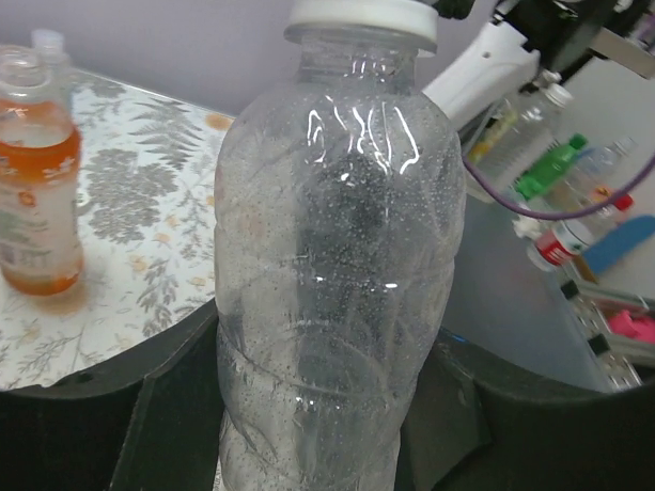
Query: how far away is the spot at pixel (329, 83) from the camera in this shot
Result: 8.2 cm from the camera.
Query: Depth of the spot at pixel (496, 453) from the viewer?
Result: The camera is 5.8 cm from the spot at pixel (496, 453).
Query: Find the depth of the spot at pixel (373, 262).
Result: Estimated at 8.0 cm.
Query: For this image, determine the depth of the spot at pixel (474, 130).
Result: It's roughly 75.1 cm from the lens.
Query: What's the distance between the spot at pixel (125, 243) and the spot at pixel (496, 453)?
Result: Just about 45.7 cm.
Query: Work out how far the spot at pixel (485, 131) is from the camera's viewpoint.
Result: It's roughly 78.0 cm from the lens.
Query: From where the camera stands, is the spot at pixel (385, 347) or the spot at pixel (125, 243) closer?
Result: The spot at pixel (385, 347), it seems.
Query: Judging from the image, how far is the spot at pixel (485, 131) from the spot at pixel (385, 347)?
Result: About 78.3 cm, straight-line.
